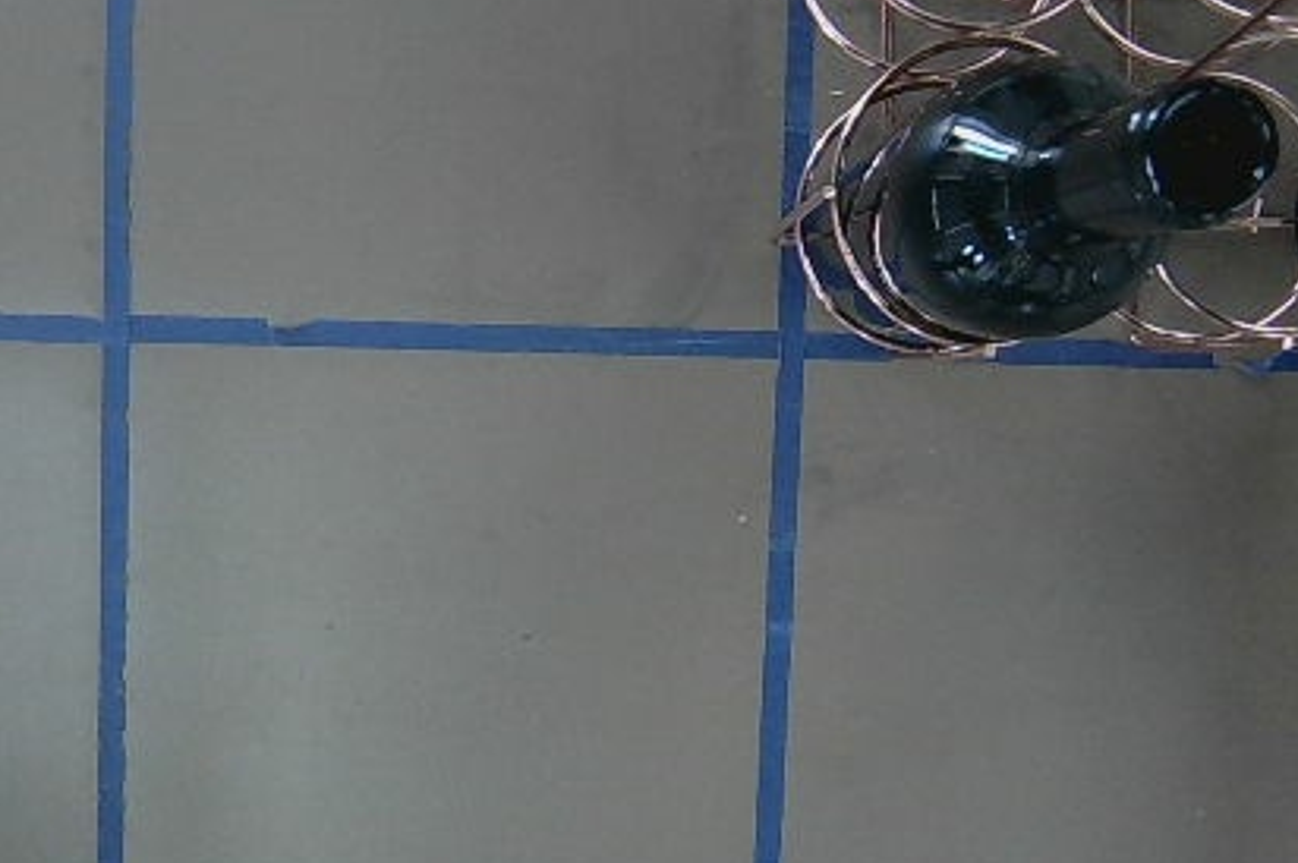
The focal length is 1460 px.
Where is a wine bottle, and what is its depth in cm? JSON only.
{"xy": [1031, 196], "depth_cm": 33.9}
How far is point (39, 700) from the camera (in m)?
0.54
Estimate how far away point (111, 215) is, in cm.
52.3
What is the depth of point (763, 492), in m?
0.53
